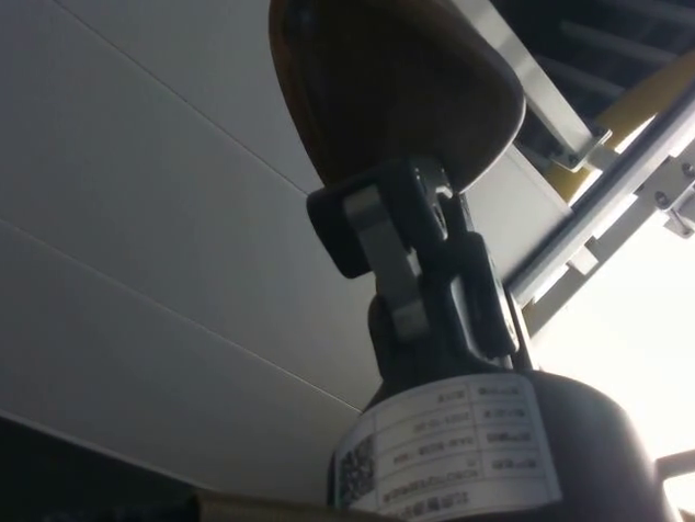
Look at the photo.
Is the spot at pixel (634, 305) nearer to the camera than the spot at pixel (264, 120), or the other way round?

spot at pixel (264, 120)

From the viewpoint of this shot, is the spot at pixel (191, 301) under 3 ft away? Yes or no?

No.

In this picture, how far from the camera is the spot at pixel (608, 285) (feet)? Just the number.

6.4

